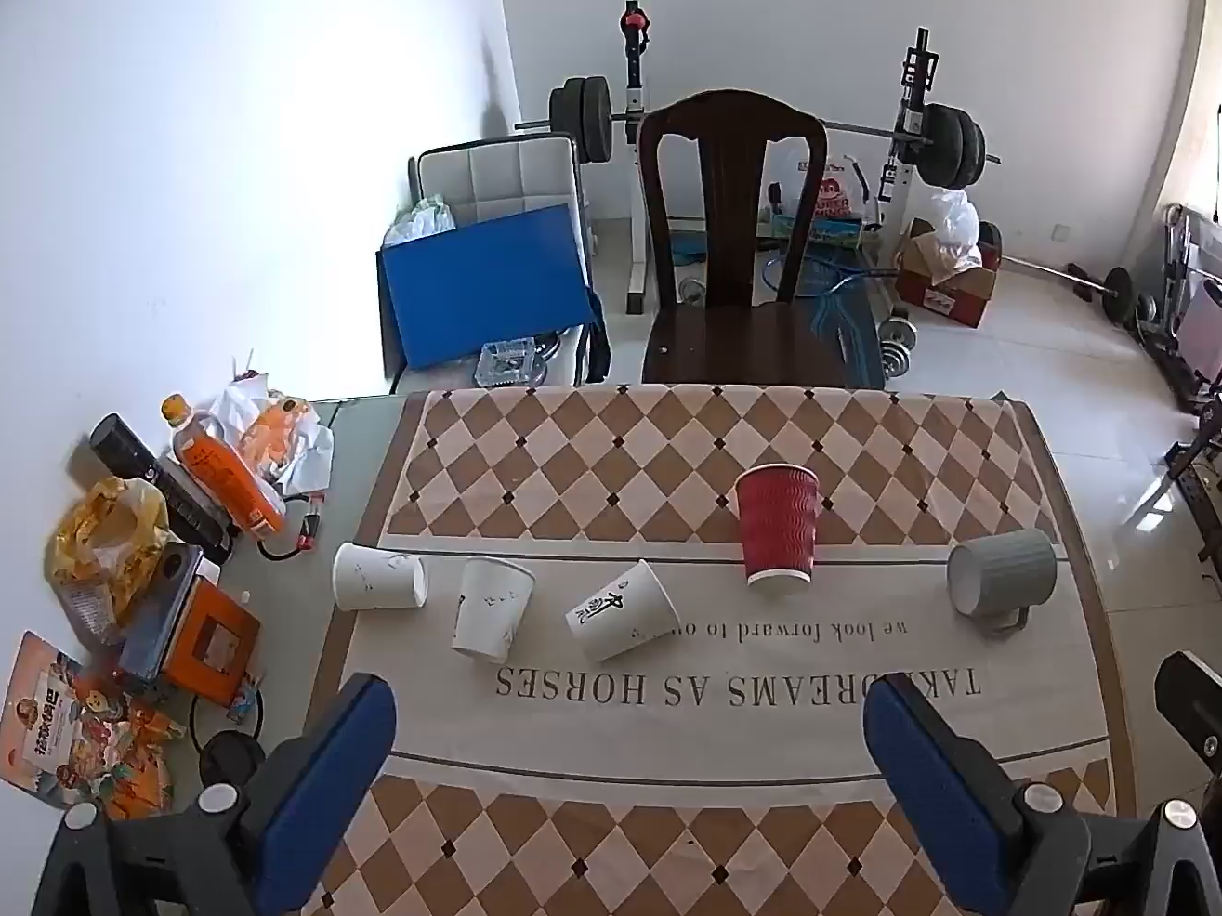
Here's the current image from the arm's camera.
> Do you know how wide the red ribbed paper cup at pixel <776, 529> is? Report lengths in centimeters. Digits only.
7.6
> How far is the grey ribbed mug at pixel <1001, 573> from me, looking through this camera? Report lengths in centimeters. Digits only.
47.7
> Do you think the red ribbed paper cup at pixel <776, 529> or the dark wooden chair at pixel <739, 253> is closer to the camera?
red ribbed paper cup
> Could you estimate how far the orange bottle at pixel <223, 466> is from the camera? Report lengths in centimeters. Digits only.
53.6
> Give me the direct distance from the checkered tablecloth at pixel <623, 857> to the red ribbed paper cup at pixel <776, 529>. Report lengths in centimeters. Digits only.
33.7
